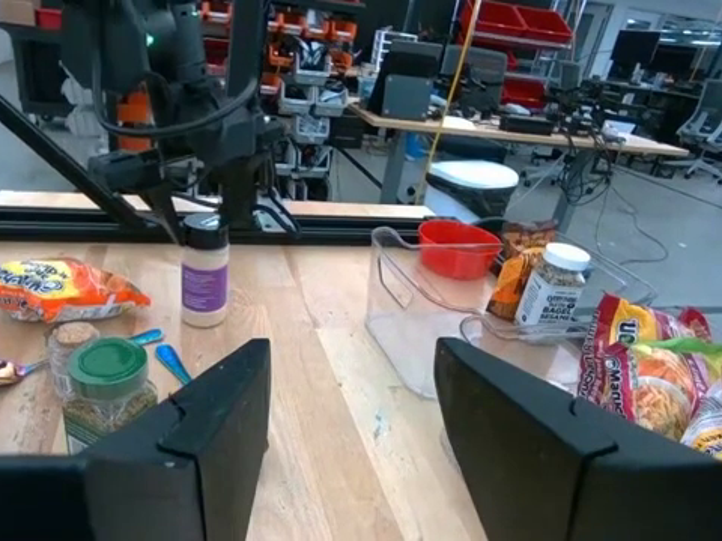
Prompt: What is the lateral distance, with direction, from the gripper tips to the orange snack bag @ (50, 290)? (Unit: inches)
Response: I'd say 9.5 in left.

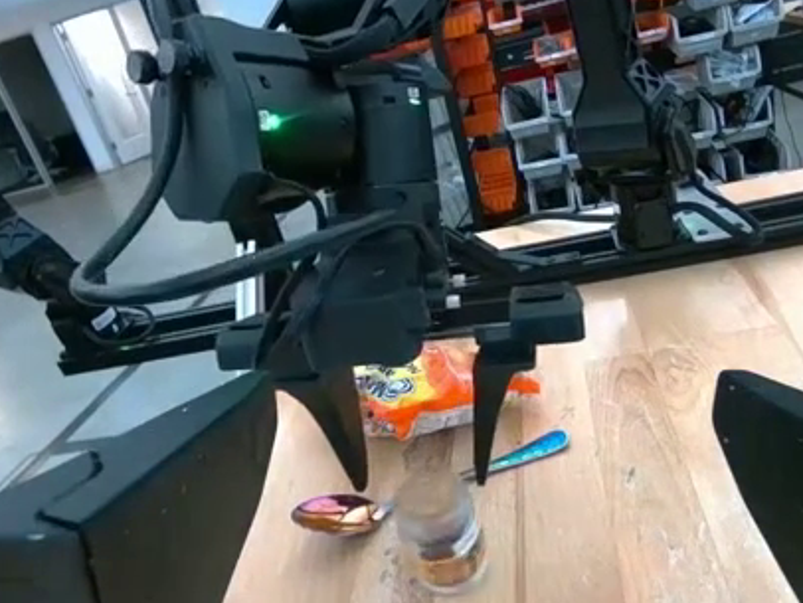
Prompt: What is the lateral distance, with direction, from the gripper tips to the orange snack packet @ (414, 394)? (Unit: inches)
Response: I'd say 0.9 in left.

